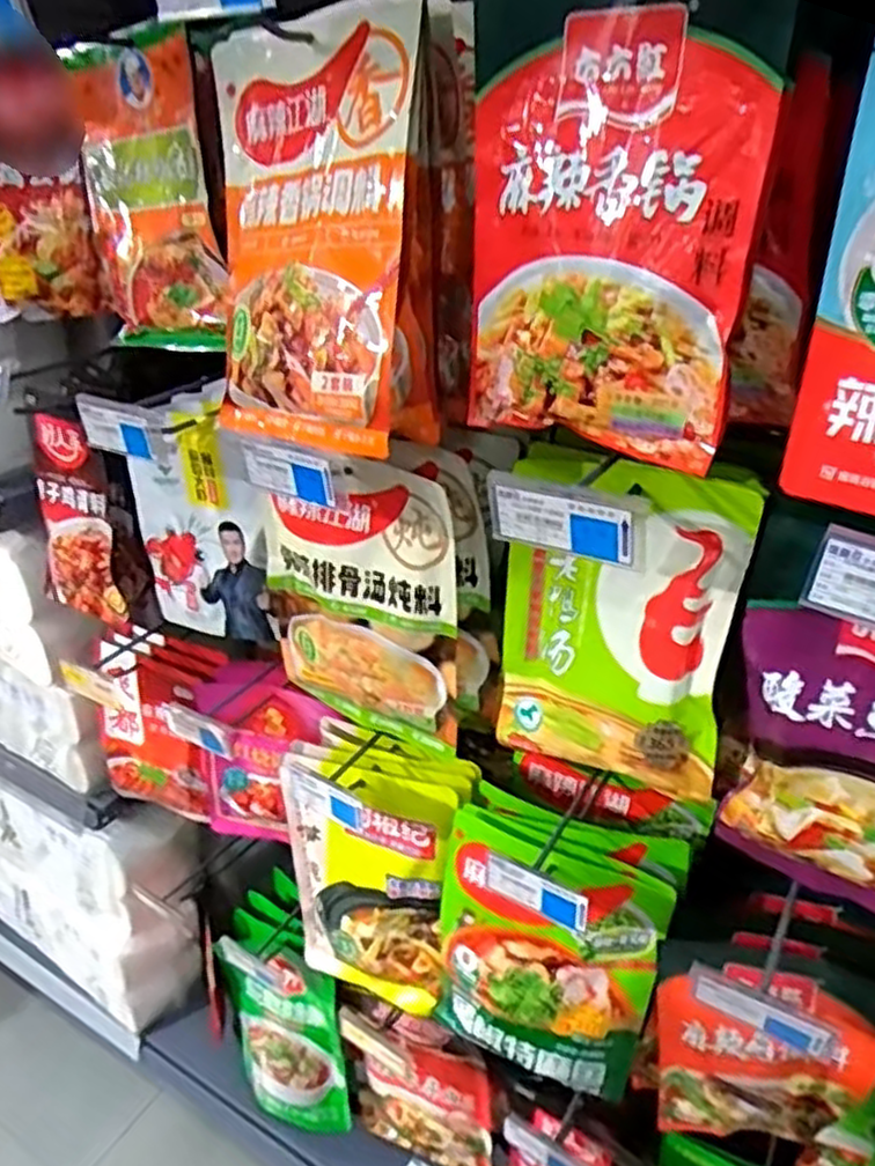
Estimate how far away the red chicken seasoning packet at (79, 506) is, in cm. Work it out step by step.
Edges: (61, 416), (95, 618)
Actual size ≈ 21.8 cm
Size in the image = √((95 - 61)² + (618 - 416)²) = 205 px
Focal length ≈ 830 px
Distance from the camera = focal length · actual size / size in the image = 830 · 21.8 / 205 = 88.3 cm
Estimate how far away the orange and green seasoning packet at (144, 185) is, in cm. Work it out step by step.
Edges: (130, 28), (190, 349)
Actual size ≈ 27.0 cm
Size in the image = √((190 - 130)² + (349 - 28)²) = 327 px
Distance from the camera = focal length · actual size / size in the image = 830 · 27.0 / 327 = 68.5 cm
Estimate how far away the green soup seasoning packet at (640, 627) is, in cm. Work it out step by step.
Edges: (640, 462), (582, 766)
Actual size ≈ 23.4 cm
Size in the image = √((640 - 582)² + (766 - 462)²) = 309 px
Distance from the camera = focal length · actual size / size in the image = 830 · 23.4 / 309 = 62.9 cm
